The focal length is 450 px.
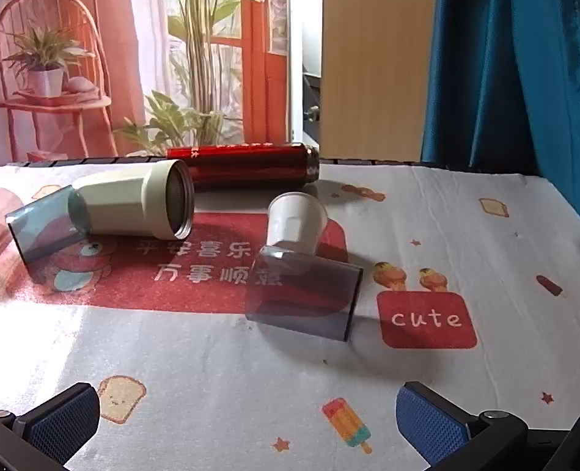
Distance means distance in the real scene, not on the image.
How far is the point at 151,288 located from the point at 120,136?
2.865 ft

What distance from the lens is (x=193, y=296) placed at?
43.5cm

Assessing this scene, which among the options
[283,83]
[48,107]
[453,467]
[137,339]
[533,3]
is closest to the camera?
[453,467]

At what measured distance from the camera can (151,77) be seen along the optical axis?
1.061 m

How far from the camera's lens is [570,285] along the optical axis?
0.458 m

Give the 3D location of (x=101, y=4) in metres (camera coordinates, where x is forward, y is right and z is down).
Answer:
(0.966, -0.452, -0.589)

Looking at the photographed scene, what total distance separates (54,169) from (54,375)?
446 mm

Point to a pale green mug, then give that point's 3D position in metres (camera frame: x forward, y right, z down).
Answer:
(142,205), at (0.462, -0.154, -0.033)

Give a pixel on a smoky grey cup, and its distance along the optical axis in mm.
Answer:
[305,300], 370 mm

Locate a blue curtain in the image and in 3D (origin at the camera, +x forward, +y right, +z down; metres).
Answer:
(532,10), at (0.497, 0.329, -0.307)

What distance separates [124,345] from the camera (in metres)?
0.379

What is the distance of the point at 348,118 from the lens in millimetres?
945

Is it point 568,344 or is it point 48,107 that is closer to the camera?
point 568,344

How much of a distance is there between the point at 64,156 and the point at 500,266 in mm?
1231

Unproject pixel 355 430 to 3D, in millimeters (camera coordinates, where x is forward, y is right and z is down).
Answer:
(318, 51, 145)

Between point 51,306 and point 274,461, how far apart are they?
0.904 feet

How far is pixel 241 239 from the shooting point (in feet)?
1.698

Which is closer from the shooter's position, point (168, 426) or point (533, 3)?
point (168, 426)

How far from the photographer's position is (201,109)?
3.539 feet

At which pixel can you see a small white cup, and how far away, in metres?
[294, 223], 0.451 metres

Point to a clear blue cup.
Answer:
(46, 232)

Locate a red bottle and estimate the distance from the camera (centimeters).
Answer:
[251, 162], 58.4 centimeters

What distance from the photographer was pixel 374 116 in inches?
34.70
